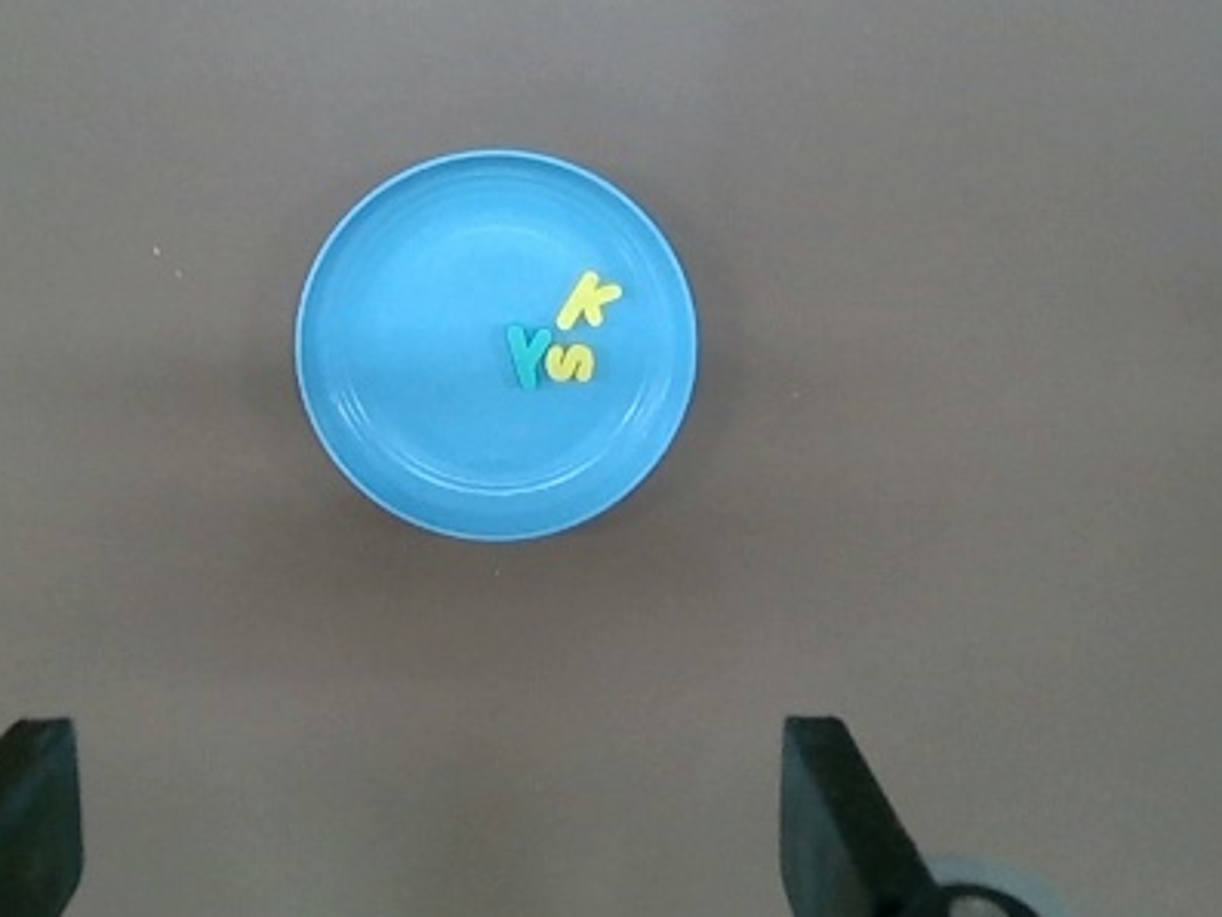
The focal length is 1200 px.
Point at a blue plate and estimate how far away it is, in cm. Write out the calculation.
Location: (494, 340)
Endpoints: (297, 346), (694, 346)
Span in the image = 694 - 297 = 397 px
True span ≈ 19.8 cm
Distance from the camera = focal length · true span / span in the image = 1200 · 19.8 / 397 = 59.8 cm
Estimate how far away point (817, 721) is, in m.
0.14
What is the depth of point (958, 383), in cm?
62.3
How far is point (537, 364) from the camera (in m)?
0.61
